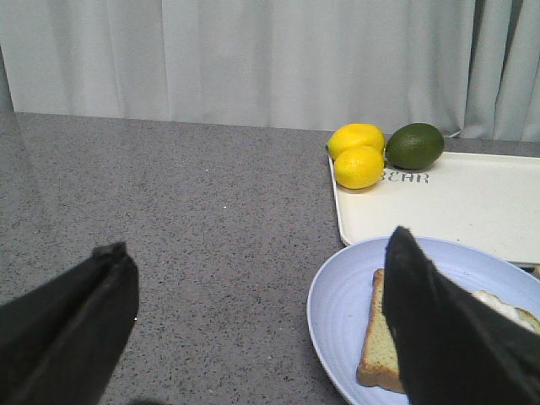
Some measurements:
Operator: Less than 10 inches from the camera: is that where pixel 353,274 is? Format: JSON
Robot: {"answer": false}
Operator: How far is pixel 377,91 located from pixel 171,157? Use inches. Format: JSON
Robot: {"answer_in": 14.6}
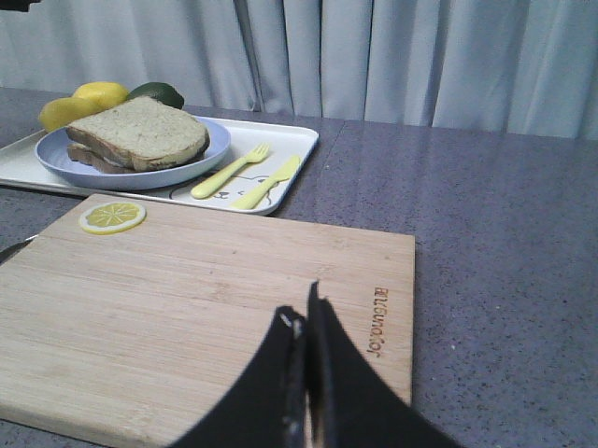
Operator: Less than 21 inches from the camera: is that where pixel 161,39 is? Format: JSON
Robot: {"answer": false}
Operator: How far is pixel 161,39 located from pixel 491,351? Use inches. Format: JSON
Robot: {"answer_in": 27.8}
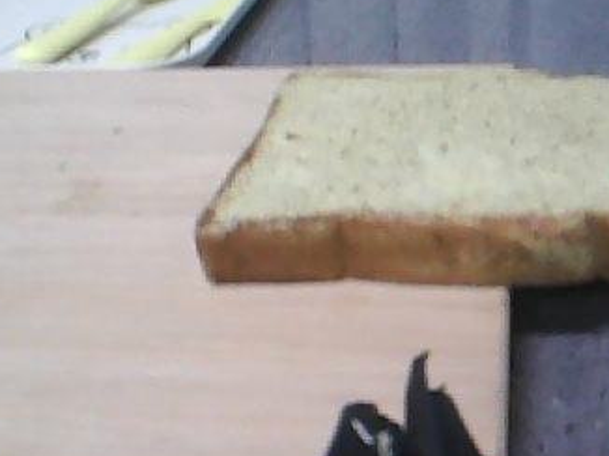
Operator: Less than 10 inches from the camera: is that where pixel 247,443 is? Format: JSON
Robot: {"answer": true}
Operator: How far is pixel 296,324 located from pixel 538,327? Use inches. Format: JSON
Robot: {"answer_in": 2.7}
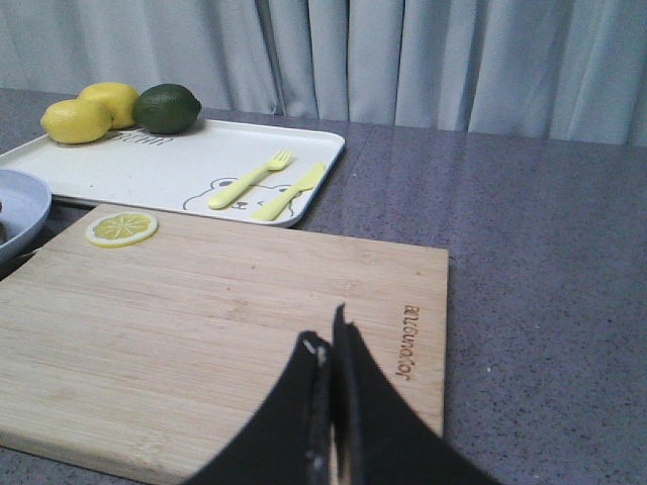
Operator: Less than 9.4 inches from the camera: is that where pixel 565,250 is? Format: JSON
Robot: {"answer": false}
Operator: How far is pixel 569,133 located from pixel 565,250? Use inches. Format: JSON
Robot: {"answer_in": 12.7}
